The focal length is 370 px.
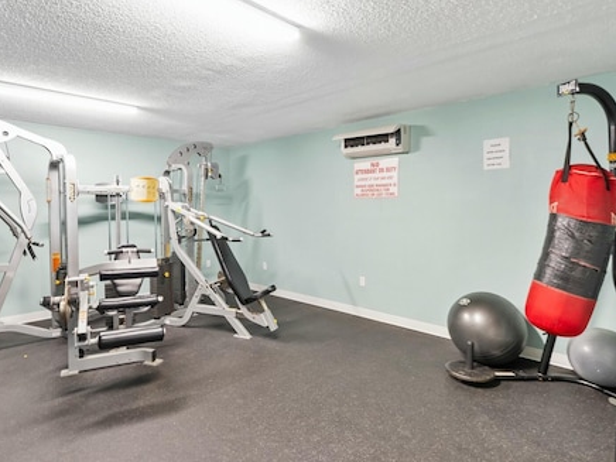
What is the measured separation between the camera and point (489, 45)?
2.21 meters

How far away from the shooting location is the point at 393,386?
102 inches

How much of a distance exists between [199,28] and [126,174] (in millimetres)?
3168

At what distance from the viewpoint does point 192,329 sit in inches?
145

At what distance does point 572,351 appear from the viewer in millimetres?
2628

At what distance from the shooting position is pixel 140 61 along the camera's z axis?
220cm

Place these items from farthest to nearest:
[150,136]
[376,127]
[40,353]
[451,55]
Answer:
[150,136]
[376,127]
[40,353]
[451,55]

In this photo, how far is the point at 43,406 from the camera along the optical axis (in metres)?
2.19

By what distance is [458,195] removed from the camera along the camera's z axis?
3.44 meters

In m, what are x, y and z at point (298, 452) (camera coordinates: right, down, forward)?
(-0.06, 1.08, 1.86)

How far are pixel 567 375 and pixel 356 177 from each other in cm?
244

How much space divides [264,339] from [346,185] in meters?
1.93

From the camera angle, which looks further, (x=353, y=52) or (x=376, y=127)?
(x=376, y=127)

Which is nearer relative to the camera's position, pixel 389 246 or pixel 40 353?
pixel 40 353

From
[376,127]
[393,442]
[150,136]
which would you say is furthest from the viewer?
[150,136]

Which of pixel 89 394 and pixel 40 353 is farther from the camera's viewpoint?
pixel 40 353

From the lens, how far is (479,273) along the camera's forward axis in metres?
3.37

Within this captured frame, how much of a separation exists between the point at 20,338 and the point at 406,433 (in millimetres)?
3468

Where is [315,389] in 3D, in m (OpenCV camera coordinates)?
(0.03, 1.04, 2.51)

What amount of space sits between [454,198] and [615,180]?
129 cm

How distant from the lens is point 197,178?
5.50m

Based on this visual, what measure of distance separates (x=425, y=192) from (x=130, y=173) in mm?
3534

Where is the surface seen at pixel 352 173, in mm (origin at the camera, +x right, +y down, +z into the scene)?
(480, -670, 4180)
